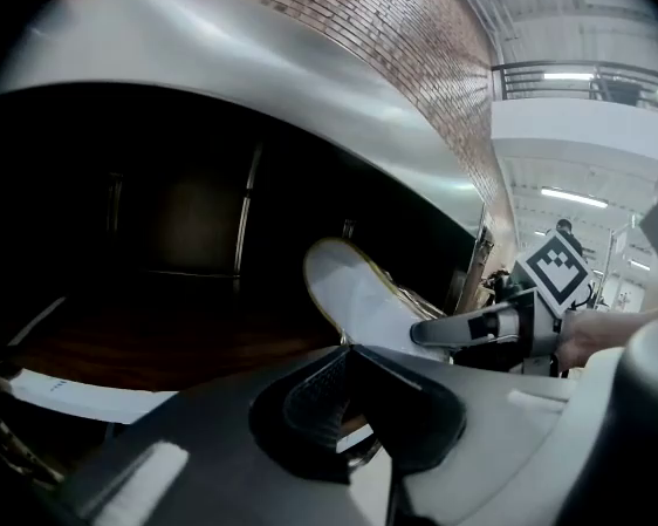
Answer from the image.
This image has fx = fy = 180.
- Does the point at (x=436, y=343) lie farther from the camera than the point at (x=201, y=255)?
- no
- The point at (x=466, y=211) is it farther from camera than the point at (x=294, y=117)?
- yes
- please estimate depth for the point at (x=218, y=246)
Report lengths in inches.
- Roughly 17.7 inches from the viewpoint.
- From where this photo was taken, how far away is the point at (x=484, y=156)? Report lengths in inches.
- Approximately 53.9 inches.
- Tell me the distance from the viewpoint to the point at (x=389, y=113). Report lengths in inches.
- Looks like 4.2 inches.
